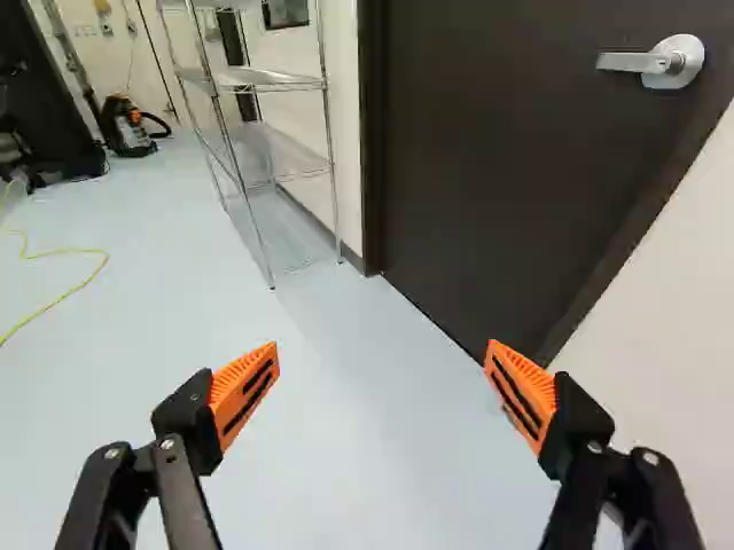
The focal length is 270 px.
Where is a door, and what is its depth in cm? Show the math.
Location: (493, 172)
Opposite edges: (384, 182), (679, 182)
Apparent size = 679 - 384 = 295 px
Real size ≈ 86.9 cm
Depth = focal length × real size / apparent size = 270 × 86.9 / 295 = 79.5 cm
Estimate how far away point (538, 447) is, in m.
0.122
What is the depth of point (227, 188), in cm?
236.0
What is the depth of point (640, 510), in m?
0.092
